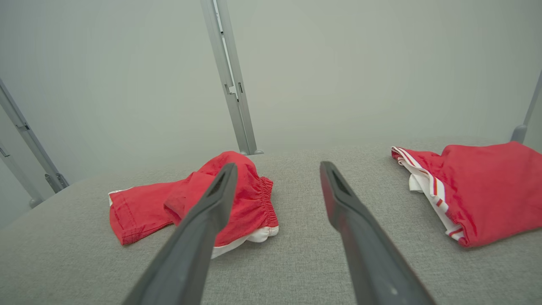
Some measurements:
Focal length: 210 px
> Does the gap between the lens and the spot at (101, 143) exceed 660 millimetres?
yes
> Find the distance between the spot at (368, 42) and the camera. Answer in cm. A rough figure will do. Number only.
62
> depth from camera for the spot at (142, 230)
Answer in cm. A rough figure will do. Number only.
30
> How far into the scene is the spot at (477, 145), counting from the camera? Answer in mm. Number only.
394
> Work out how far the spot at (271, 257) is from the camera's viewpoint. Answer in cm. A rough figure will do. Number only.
24
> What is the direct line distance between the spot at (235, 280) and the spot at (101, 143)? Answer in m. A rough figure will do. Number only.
1.01
